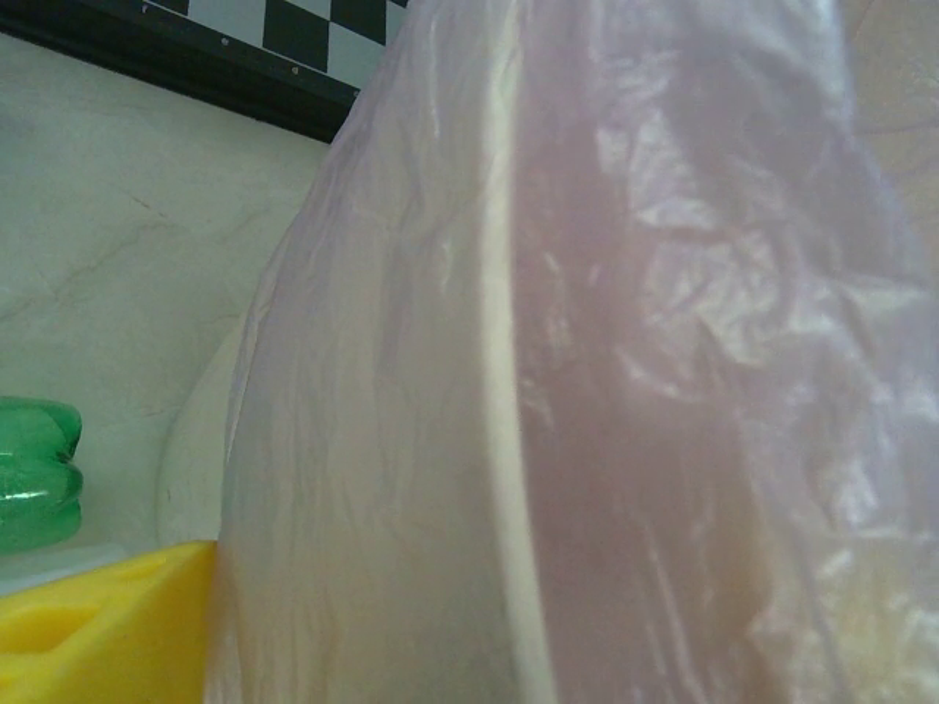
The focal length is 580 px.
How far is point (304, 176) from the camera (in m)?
0.371
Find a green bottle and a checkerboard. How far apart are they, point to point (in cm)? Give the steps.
Green bottle: pixel (40, 431), depth ≈ 22.3 cm
Checkerboard: pixel (338, 37), depth ≈ 36.1 cm
Gap in the image plane ≈ 24.7 cm
Depth gap = 36.1 - 22.3 = 13.8 cm
Straight-line distance = sqrt(gap in the image plane^2 + depth gap^2) = sqrt(24.7^2 + 13.8^2) = 28.3 cm
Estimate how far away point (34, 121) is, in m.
0.289
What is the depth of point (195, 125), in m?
0.337
